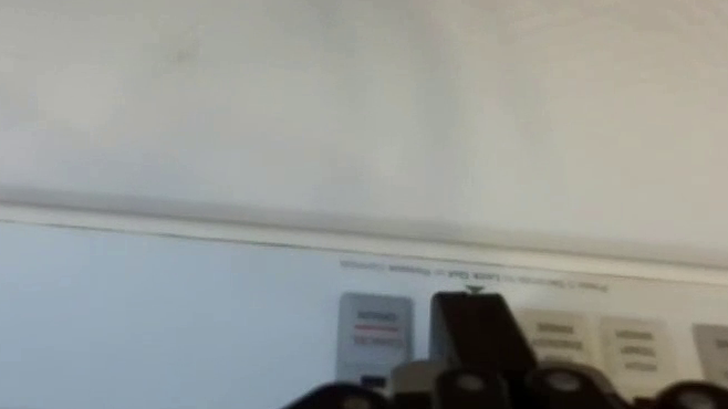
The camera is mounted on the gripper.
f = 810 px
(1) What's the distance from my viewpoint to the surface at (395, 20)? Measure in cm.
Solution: Looks like 31.0 centimetres.
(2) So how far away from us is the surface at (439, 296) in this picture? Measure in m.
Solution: The depth is 0.166 metres.
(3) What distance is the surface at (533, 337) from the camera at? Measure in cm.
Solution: Depth: 18.7 centimetres.
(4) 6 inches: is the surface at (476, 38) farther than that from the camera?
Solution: Yes.
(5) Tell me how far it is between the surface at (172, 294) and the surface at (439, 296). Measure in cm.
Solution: About 6.5 centimetres.
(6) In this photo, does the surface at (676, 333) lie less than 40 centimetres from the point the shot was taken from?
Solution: Yes.
